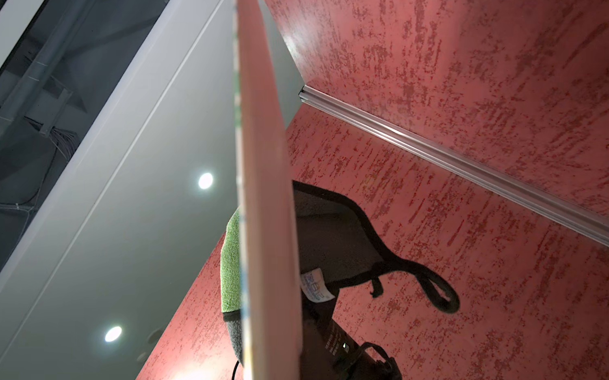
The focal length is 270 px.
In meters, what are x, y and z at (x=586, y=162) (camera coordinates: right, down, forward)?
(0.423, -0.039, 0.443)

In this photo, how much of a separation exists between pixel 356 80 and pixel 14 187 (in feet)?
6.614

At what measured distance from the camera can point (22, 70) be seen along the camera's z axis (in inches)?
49.08

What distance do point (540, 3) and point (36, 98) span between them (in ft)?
6.362

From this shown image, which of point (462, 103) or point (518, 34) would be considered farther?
point (462, 103)

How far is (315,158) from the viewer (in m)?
0.763

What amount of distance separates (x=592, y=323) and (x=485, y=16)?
1.831ft

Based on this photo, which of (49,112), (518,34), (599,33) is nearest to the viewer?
(599,33)

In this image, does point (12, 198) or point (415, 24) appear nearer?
point (415, 24)

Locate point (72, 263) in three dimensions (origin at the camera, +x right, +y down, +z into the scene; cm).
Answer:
(-143.5, 42.2, 159.1)

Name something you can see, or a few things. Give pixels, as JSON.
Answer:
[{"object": "plate", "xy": [267, 241]}, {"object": "cloth", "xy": [232, 267]}]

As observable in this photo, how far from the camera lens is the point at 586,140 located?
1.320ft

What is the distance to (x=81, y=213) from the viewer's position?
1511 millimetres

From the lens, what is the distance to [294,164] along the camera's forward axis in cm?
77.6

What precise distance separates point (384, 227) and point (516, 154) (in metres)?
0.283

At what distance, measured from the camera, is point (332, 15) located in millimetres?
451

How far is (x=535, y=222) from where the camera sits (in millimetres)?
594

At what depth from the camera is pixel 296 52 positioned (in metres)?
0.635
